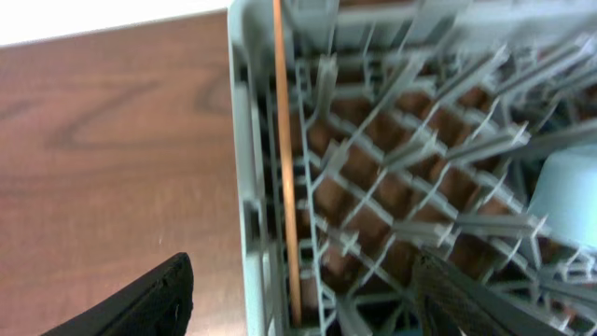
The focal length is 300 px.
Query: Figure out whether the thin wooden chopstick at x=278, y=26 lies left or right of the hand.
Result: left
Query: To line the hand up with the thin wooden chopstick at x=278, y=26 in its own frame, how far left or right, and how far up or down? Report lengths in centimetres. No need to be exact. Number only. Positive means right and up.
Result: [-1, 7]
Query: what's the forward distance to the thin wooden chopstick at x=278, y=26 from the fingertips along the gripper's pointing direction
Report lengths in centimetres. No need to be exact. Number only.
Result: 14
